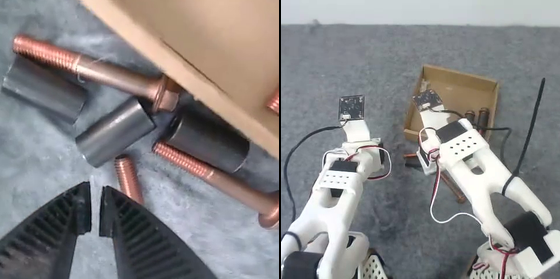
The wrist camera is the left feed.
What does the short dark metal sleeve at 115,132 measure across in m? Around 0.017 metres, I'd say.
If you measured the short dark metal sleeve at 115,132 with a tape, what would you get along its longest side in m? Somewhere around 0.034 metres.
